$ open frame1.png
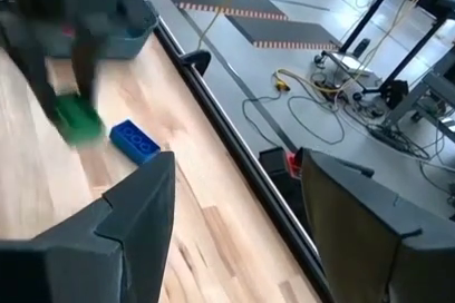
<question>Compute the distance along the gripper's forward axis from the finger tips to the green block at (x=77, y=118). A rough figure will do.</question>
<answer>20 cm.</answer>
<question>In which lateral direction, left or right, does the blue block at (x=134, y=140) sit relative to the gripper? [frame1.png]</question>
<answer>Left.</answer>
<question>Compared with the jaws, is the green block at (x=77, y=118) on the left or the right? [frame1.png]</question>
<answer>Left.</answer>
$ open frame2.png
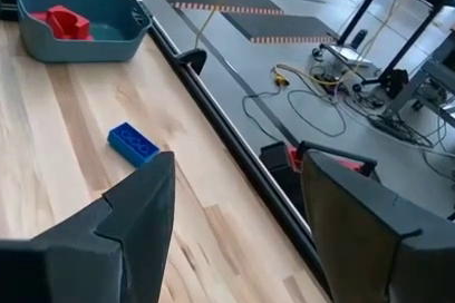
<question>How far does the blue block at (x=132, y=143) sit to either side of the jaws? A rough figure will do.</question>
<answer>10 cm left.</answer>
